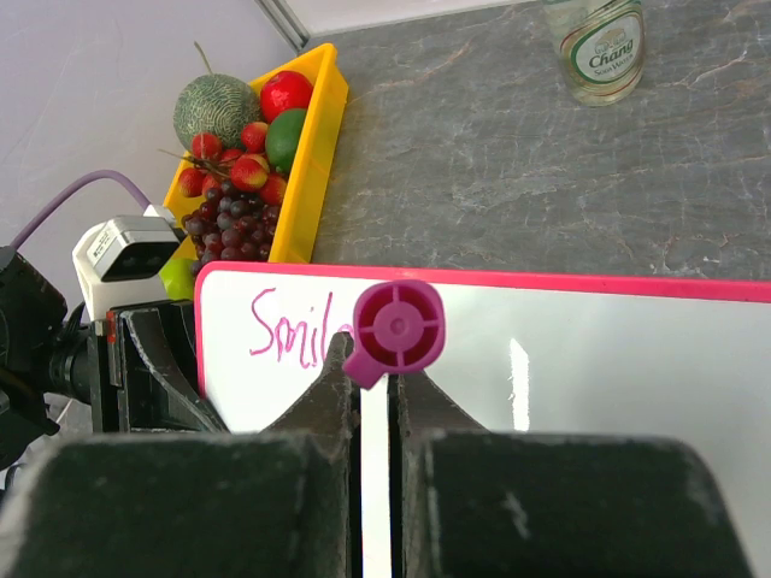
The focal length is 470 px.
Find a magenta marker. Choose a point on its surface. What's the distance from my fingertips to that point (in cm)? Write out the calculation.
Where the fingertips would meet: at (376, 347), depth ≈ 14.9 cm
Magenta marker: at (398, 313), depth ≈ 9.2 cm
Forward = object depth - fingertip depth = 9.2 - 14.9 = -5.7 cm
Right of the fingertips ≈ 0.5 cm
Down from the fingertips ≈ -1.4 cm
Distance = √(forward² + right² + down²) = √((-5.7)² + 0.5² + (-1.4)²) = 5.9 cm
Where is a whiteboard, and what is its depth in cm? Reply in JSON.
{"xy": [563, 354], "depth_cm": 16.2}
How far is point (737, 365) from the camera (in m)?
0.132
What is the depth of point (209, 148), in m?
0.567
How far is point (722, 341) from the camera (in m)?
0.134
